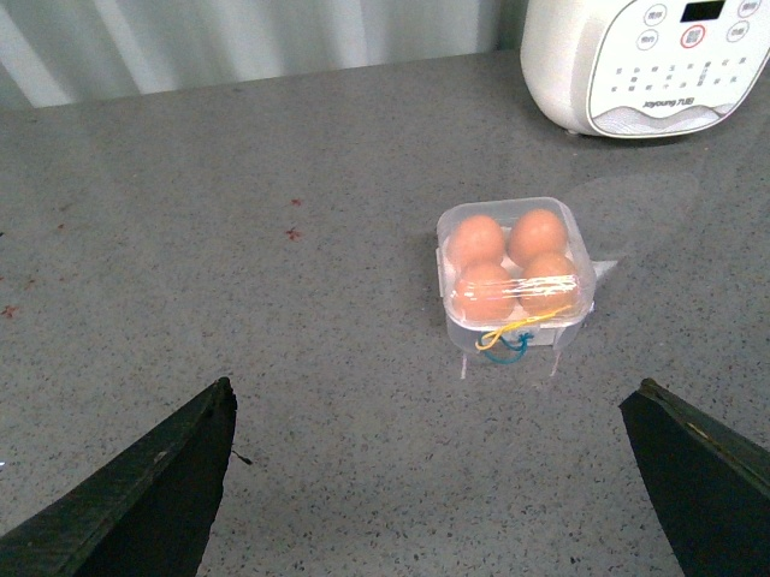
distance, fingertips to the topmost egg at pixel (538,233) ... 26.3cm
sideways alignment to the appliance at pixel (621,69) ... right by 20.0cm
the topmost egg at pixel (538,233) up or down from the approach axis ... down
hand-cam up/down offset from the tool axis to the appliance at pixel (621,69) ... up by 3.4cm
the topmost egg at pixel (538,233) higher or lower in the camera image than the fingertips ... higher
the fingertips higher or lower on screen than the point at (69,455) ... higher
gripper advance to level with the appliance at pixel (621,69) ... 38.3cm
